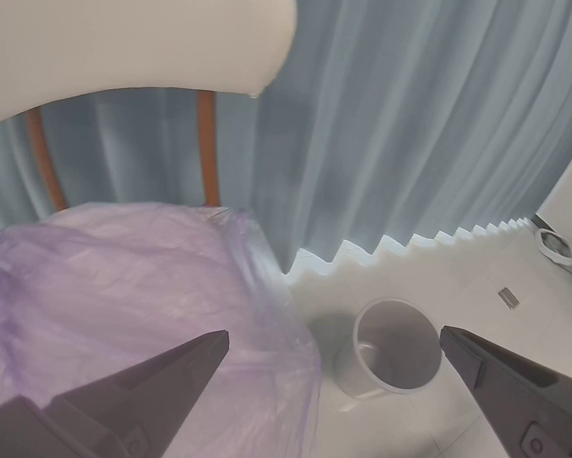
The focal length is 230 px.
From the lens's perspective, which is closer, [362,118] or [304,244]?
[362,118]

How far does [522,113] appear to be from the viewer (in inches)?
21.88

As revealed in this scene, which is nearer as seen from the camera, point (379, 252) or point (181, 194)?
point (181, 194)

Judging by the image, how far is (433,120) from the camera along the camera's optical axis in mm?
511

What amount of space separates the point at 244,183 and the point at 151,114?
0.904 ft

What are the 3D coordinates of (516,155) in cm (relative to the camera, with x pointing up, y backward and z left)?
(36.2, -72.0, -110.5)

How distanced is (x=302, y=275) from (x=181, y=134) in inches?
23.29

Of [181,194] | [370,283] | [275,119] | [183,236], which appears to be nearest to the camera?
[183,236]

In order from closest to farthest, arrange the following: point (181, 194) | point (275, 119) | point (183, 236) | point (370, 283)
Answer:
point (183, 236), point (275, 119), point (181, 194), point (370, 283)

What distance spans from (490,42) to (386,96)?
0.476 m

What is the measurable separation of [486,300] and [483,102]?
2.801 feet

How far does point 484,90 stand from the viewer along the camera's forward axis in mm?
477

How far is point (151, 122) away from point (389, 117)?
52.6 centimetres

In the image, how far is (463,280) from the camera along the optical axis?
0.851 m

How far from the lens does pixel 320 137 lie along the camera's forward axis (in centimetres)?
50.4

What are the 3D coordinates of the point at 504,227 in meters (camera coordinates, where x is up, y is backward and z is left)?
(-0.007, -1.229, -1.623)

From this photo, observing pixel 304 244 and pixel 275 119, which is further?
pixel 304 244

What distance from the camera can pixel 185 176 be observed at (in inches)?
21.77

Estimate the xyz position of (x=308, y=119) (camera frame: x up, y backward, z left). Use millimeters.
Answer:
(226, -439, -41)

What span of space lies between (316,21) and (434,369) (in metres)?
0.738

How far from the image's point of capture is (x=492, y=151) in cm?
67.1

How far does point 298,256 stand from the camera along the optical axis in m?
0.890

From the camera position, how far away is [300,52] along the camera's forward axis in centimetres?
36.2
